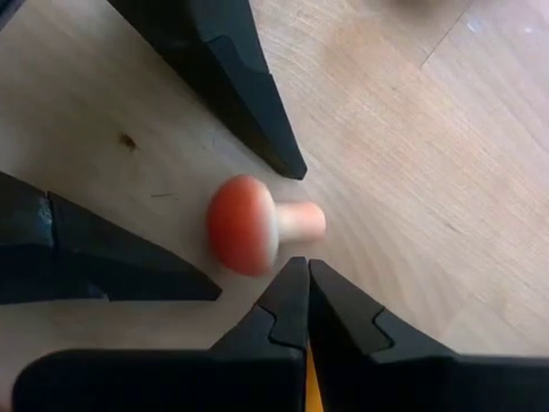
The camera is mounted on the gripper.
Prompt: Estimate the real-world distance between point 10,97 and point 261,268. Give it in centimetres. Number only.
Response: 9.0

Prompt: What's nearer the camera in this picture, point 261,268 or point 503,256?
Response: point 261,268

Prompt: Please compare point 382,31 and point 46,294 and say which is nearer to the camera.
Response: point 46,294

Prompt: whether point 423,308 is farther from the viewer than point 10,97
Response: yes

